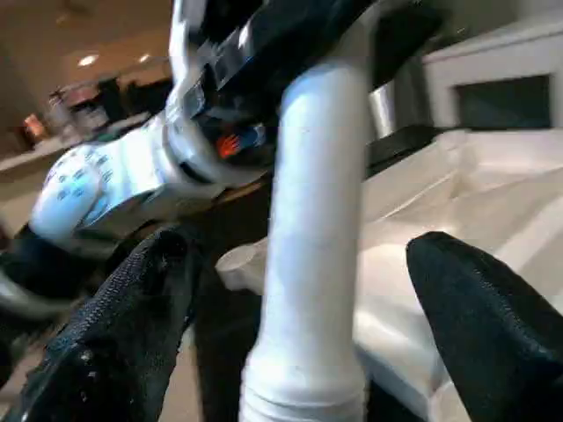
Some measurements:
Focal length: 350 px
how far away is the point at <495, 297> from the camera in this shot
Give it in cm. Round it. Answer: 6 cm from the camera.
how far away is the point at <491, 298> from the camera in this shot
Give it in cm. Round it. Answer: 6 cm from the camera.
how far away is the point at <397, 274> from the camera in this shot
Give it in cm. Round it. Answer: 33 cm from the camera.
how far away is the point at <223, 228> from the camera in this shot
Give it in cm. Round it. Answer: 65 cm from the camera.
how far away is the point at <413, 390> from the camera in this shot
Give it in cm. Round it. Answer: 21 cm from the camera.
